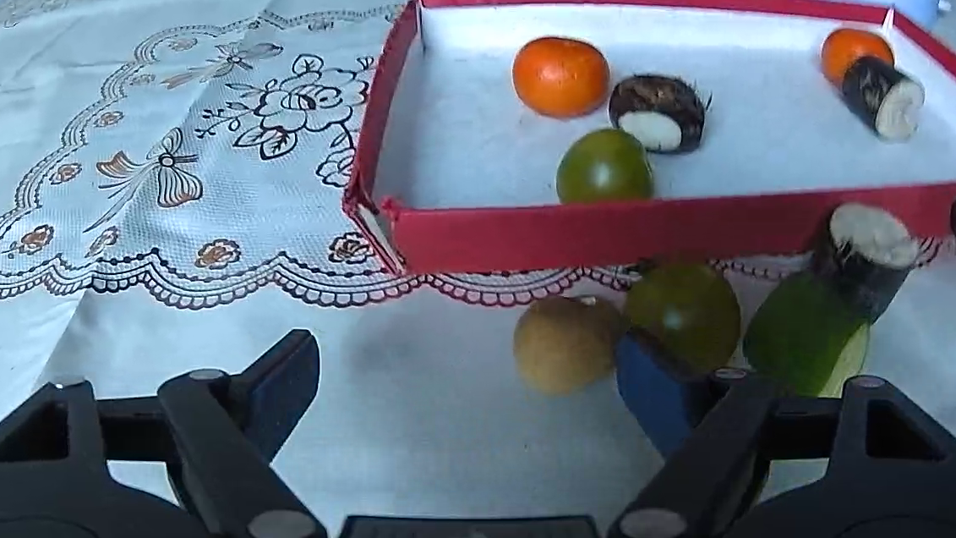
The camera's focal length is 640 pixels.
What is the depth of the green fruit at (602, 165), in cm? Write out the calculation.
Real size ≈ 3.2 cm
Opposite edges: (557, 168), (649, 162)
Apparent size = √((649 − 557)² + (168 − 162)²) = 92 px
Depth = focal length × real size ÷ apparent size = 640 × 3.2 ÷ 92 = 22.3 cm
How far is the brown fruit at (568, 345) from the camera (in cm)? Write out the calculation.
Real size ≈ 2.6 cm
Opposite edges: (567, 394), (570, 297)
Apparent size = √((570 − 567)² + (394 − 297)²) = 97 px
Depth = focal length × real size ÷ apparent size = 640 × 2.6 ÷ 97 = 17.2 cm
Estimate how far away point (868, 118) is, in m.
0.267
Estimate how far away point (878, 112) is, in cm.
25.6
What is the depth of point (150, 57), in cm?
38.2
